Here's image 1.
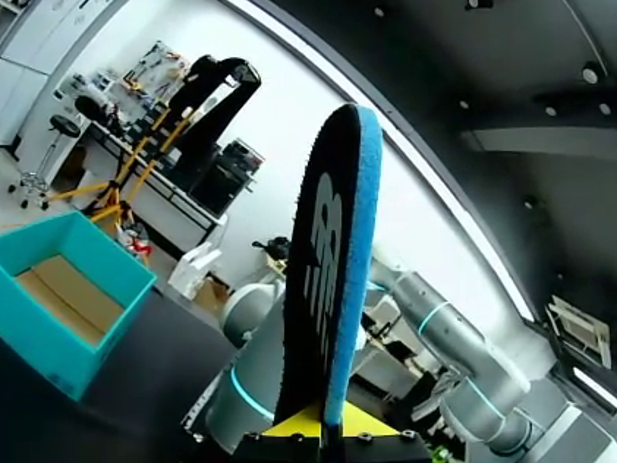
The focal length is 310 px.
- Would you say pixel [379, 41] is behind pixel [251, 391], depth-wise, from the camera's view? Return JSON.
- {"estimate": true}
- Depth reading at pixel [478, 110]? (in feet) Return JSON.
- {"estimate_ft": 8.8}
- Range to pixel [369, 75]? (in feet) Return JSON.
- {"estimate_ft": 9.0}
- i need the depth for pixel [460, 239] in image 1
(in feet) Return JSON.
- {"estimate_ft": 12.1}
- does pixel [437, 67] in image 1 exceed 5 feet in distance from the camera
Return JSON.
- {"estimate": true}
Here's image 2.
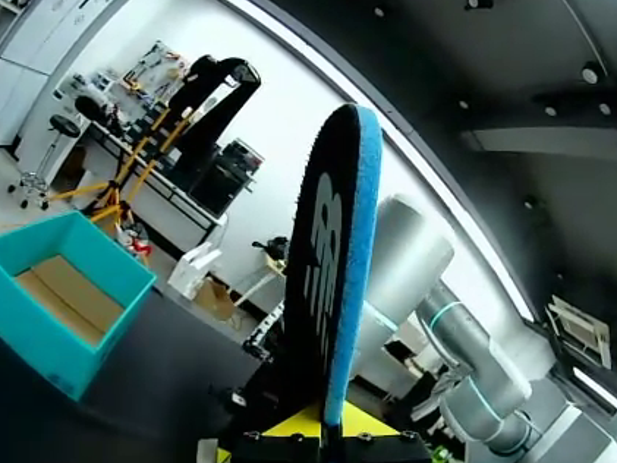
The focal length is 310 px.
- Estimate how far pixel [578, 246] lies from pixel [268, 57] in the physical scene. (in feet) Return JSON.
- {"estimate_ft": 13.4}
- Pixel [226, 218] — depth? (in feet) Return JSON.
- {"estimate_ft": 10.2}
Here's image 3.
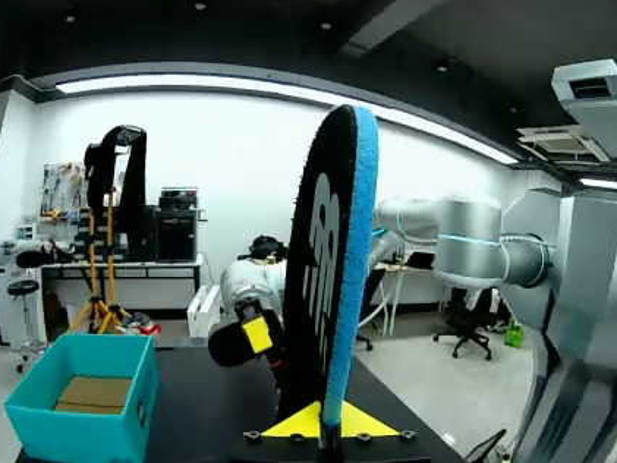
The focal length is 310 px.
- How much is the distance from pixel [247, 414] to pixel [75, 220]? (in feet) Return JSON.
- {"estimate_ft": 10.2}
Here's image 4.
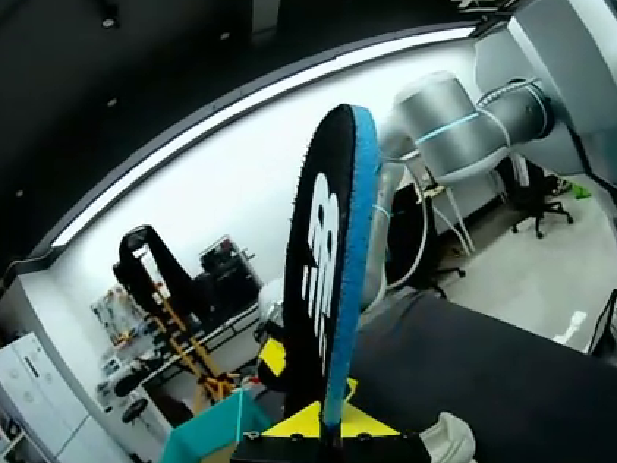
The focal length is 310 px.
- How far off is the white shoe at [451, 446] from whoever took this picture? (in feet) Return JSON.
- {"estimate_ft": 1.0}
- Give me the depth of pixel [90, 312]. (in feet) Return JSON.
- {"estimate_ft": 9.7}
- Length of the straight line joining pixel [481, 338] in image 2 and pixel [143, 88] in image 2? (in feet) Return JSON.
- {"estimate_ft": 11.7}
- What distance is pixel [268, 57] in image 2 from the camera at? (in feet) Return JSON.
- {"estimate_ft": 9.7}
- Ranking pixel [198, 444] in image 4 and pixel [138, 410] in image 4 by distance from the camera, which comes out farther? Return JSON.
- {"estimate": "pixel [138, 410] in image 4"}
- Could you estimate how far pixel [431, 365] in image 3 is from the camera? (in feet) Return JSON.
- {"estimate_ft": 8.0}
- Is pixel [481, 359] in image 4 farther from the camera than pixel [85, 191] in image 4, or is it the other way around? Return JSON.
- {"estimate": "pixel [85, 191] in image 4"}
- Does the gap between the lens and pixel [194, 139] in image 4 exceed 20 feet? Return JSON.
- {"estimate": false}
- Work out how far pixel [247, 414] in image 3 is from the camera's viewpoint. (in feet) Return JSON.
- {"estimate_ft": 2.1}
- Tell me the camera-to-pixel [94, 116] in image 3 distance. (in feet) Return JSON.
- {"estimate_ft": 8.7}
